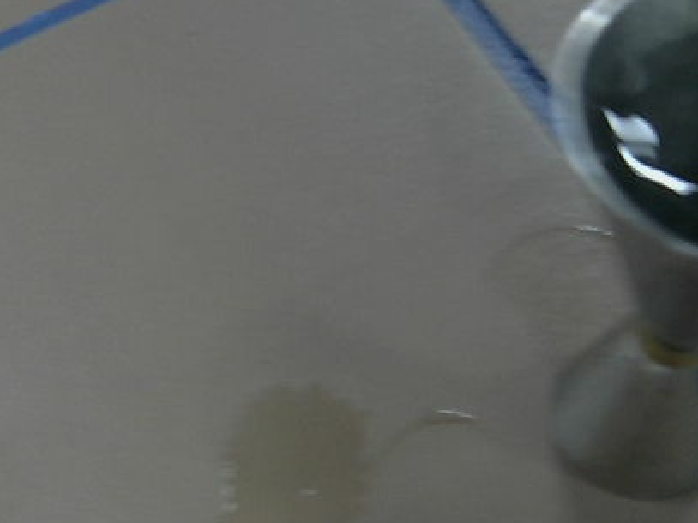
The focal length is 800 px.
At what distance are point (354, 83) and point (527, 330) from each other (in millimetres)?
108

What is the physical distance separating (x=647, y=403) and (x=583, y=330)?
30 millimetres

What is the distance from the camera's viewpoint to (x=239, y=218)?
9.92 inches

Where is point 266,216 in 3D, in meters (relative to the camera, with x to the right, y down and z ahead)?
(-0.026, -0.014, 0.250)

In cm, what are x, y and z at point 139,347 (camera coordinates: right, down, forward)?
(-6.2, 2.5, 23.4)

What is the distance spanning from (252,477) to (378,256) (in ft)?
0.240

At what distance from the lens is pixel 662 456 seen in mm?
187

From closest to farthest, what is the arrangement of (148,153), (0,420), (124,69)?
(0,420)
(148,153)
(124,69)

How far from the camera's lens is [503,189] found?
241 millimetres

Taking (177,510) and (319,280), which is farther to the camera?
(319,280)

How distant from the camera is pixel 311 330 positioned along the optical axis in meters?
0.227

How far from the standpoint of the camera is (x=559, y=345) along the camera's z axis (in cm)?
21.2

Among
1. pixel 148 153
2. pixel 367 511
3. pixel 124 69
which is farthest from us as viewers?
pixel 124 69

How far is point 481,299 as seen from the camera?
223 mm

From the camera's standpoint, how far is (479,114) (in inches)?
10.13

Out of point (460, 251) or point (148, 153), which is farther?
point (148, 153)

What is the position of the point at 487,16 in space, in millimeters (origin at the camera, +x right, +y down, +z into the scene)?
(48, -84, 278)

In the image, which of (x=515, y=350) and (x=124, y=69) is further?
(x=124, y=69)

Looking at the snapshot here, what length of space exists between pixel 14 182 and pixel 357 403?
0.487 feet

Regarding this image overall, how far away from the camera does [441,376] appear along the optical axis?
21.3 cm

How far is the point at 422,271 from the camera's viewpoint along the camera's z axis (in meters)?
0.231

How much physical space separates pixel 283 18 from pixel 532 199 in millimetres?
120

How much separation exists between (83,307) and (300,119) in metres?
0.093
